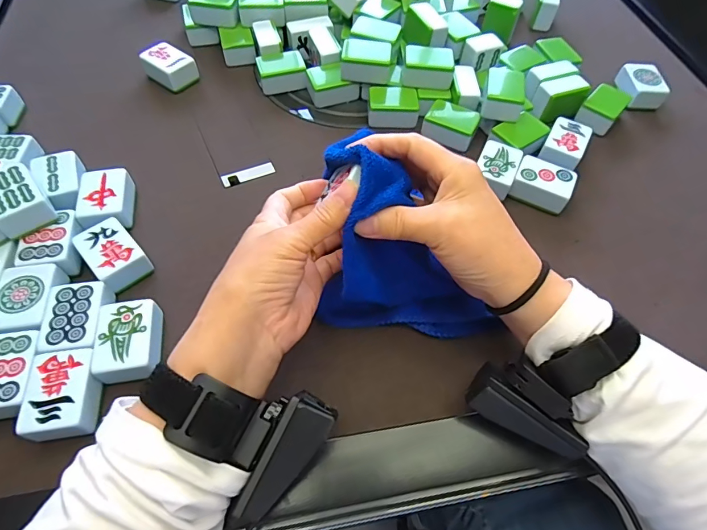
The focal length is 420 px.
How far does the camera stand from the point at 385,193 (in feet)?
0.86

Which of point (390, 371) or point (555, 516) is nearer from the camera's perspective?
point (390, 371)

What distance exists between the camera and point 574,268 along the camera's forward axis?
1.257 ft

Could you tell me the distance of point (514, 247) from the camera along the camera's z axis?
0.818 ft

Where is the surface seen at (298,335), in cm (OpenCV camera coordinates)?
(-3.3, 4.2, 25.0)

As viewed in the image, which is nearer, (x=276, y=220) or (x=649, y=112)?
(x=276, y=220)

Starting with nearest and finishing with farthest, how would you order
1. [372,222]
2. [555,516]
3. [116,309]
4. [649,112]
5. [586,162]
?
[372,222]
[116,309]
[555,516]
[586,162]
[649,112]

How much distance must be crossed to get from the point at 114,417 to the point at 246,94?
37.0cm

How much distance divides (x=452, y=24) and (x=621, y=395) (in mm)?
441

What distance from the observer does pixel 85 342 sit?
0.29m

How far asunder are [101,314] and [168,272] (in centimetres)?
6.7

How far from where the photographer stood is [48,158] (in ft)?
1.22

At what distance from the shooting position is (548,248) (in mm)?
391

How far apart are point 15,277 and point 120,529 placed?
0.22 meters

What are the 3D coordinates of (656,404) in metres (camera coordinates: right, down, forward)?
(0.168, 0.077, 0.232)

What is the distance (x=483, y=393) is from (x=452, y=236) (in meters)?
0.10

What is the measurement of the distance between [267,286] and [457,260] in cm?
11.3

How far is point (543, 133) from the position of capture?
42.5 centimetres

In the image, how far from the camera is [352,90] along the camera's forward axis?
18.35 inches

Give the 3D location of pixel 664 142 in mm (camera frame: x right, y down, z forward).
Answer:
(347, -137, 468)

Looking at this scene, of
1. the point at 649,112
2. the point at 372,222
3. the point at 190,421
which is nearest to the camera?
the point at 190,421

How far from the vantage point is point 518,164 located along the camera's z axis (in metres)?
0.40

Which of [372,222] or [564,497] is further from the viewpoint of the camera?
[564,497]
